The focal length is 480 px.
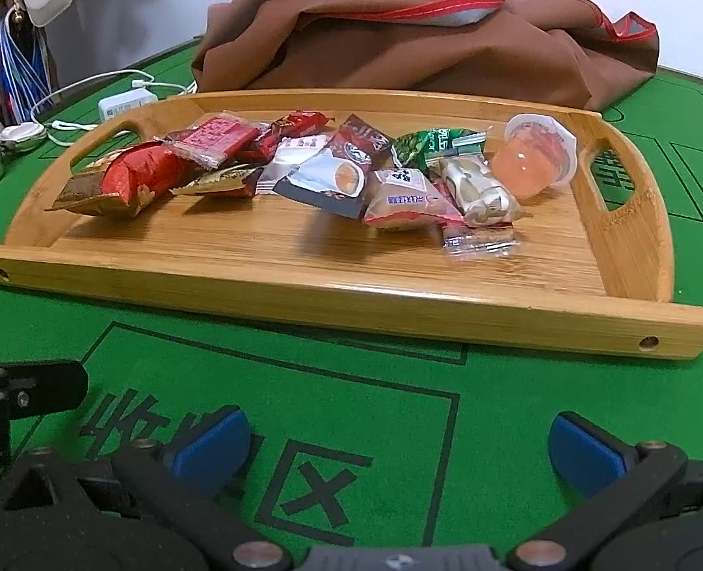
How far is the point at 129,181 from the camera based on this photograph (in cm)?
23.7

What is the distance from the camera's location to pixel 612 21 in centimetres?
64.7

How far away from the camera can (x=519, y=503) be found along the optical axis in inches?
5.31

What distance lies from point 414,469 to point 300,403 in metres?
0.049

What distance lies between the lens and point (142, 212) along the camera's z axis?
0.890 ft

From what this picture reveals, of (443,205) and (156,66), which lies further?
(156,66)

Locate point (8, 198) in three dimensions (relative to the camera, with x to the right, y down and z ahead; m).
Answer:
(-0.307, -0.078, 0.348)

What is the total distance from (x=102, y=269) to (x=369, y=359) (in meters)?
0.128

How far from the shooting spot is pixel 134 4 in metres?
0.879

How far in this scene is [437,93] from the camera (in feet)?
1.205

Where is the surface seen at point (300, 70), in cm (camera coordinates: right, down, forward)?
(-4.7, -18.5, 38.9)

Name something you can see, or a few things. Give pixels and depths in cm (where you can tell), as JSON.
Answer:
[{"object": "pink jelly cup", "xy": [538, 157], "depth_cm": 24.5}, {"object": "green wrapper", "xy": [437, 144], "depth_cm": 27.0}, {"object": "brown cloth bag", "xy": [427, 34], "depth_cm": 35.4}, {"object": "wooden tray", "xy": [343, 307], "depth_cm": 18.5}, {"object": "clear candy wrapper", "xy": [479, 243]}]

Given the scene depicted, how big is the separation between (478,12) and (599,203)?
0.206m

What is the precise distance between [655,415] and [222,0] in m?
1.000

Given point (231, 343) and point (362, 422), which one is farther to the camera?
point (231, 343)

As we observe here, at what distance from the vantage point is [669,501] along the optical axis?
7.1 cm

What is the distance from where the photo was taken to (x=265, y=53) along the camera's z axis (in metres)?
0.374

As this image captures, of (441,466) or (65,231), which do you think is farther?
(65,231)
